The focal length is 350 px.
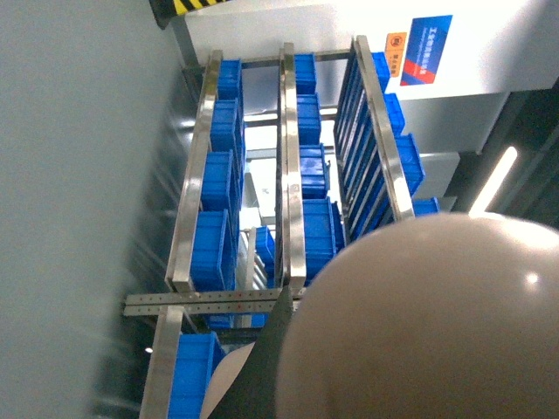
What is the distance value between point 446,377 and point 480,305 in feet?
0.047

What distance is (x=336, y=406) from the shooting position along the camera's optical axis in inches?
2.54

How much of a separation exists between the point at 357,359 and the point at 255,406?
2.7 centimetres

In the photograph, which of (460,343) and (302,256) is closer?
(460,343)

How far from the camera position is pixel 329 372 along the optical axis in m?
0.068

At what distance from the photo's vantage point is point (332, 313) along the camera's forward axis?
7.3 cm

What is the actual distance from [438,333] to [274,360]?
4.1cm

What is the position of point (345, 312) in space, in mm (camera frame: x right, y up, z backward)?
(11, -19, -71)

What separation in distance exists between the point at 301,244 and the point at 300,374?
64.55 inches

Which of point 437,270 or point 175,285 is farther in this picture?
point 175,285

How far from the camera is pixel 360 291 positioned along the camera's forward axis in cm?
7.2

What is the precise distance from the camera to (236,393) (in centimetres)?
8.0

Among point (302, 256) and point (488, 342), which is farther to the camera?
point (302, 256)

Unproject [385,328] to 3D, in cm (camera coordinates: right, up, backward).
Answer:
(1.8, -2.1, -6.5)

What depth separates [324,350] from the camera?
0.231 feet

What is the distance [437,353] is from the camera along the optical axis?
6.0cm

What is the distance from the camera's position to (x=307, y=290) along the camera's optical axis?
8.9 centimetres

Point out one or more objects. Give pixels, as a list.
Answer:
- rack [288, 175]
